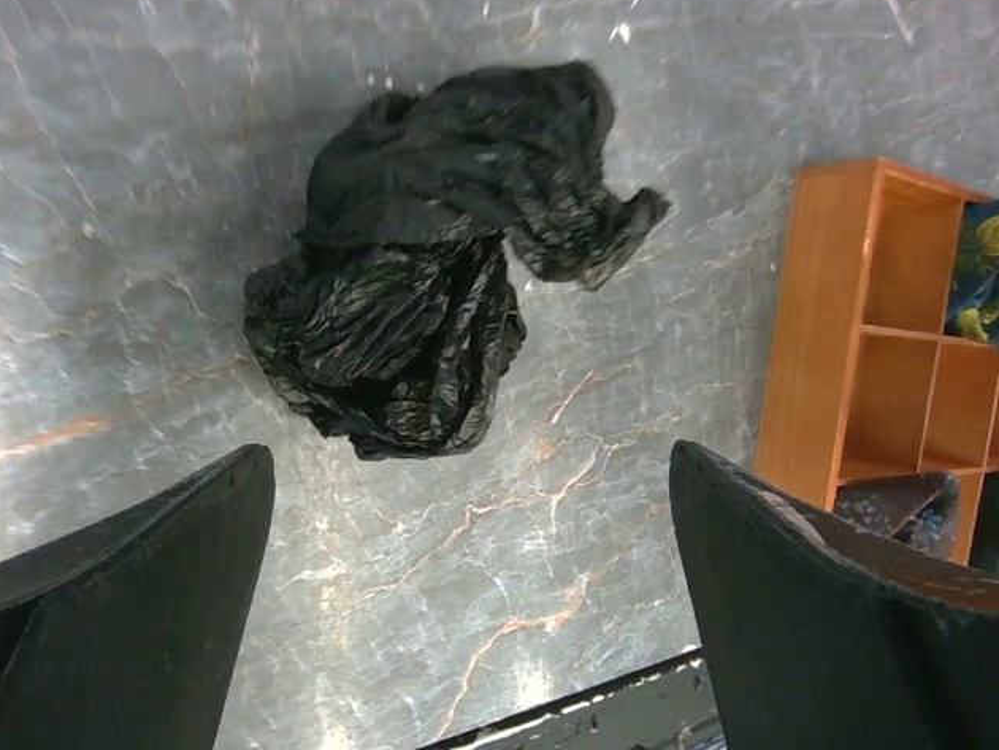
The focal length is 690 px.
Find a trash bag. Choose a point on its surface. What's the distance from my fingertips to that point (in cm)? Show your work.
Where the fingertips would meet: pixel (468, 457), depth ≈ 14.9 cm
Trash bag: pixel (384, 329), depth ≈ 20.3 cm
Ahead = object depth - fingertip depth = 20.3 - 14.9 = 5.4 cm
Right of the fingertips ≈ -2.5 cm
Down from the fingertips ≈ -3.1 cm
Total distance = √(ahead² + right² + down²) = √(5.4² + (-2.5)² + (-3.1)²) = 6.7 cm
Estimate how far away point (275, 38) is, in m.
0.243
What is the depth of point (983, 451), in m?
0.443
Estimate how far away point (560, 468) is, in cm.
33.3
